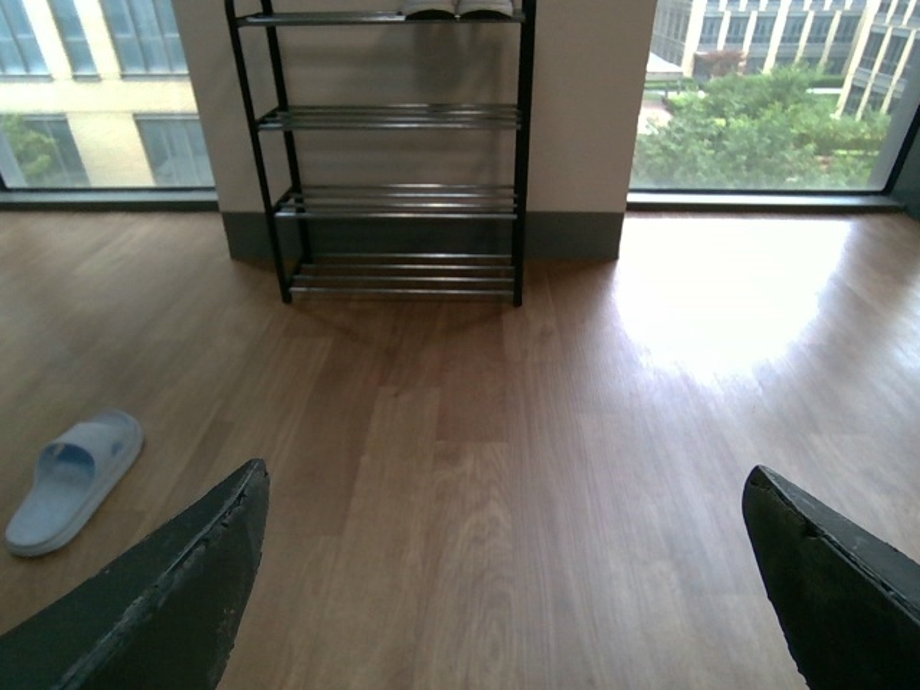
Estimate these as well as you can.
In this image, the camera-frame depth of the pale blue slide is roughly 76.2cm.
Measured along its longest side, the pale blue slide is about 22.6cm.
